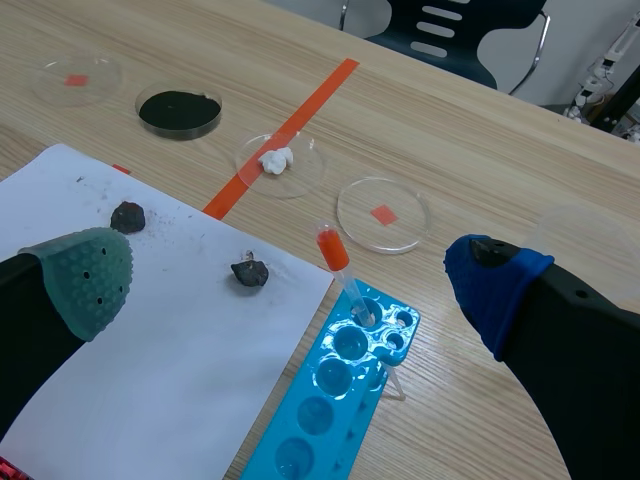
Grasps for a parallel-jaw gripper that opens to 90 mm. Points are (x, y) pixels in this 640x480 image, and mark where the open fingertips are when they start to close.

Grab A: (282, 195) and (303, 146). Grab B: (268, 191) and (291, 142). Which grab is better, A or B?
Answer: B

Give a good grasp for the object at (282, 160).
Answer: [[273, 146], [278, 186]]

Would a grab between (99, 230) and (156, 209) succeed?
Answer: Yes

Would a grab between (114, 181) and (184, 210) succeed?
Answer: No

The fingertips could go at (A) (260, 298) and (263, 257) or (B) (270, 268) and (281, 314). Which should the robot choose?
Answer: A

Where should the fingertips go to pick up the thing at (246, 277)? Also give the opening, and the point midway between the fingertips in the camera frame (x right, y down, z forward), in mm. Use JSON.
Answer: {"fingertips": [[247, 256], [257, 301]], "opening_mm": 42, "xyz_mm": [-59, 32, 316]}

